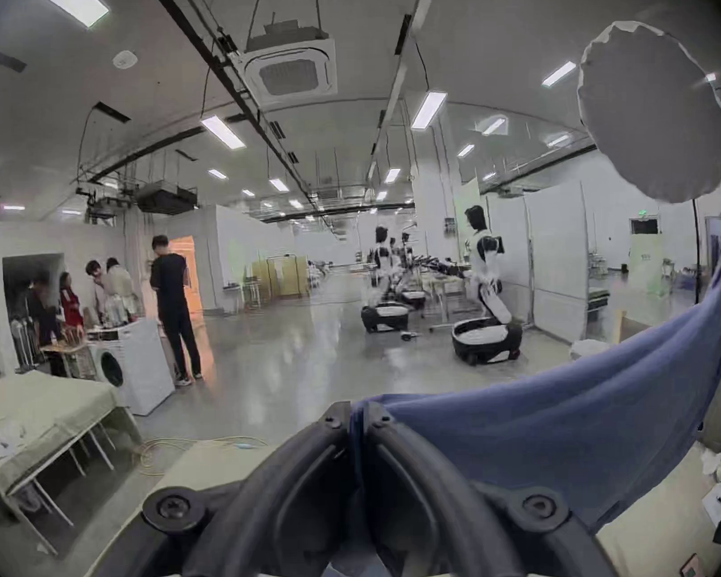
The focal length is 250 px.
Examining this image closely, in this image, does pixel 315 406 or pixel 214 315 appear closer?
pixel 315 406

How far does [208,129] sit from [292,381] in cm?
379.5

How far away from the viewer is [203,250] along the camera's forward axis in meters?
6.043

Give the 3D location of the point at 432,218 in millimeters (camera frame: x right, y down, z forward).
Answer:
(1657, -1611, 5607)

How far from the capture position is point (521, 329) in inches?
88.29

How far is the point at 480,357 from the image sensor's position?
2257mm

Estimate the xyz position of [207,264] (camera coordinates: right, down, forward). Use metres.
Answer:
(-4.156, -0.658, 6.103)

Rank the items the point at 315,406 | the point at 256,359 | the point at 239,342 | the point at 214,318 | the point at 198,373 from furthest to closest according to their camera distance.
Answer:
the point at 214,318 → the point at 239,342 → the point at 256,359 → the point at 198,373 → the point at 315,406

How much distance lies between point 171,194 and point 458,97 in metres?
7.692

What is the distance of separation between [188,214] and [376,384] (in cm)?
684.4

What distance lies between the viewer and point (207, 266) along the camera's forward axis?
6107 millimetres

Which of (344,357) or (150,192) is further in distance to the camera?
(150,192)

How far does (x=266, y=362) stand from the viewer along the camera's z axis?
118.70 inches

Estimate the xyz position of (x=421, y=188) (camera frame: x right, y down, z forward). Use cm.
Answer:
(142.4, -232.5, 555.5)

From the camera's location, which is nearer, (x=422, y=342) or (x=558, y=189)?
(x=558, y=189)

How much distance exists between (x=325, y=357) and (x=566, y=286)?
2.981 meters

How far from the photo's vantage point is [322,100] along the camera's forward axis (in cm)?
510.5

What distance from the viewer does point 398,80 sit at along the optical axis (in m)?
3.445

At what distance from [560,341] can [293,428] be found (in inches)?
116.53

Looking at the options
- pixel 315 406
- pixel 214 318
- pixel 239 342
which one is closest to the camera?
pixel 315 406

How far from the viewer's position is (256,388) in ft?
7.562

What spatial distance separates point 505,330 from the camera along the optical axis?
221.4 cm

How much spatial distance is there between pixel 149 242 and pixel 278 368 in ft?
20.704
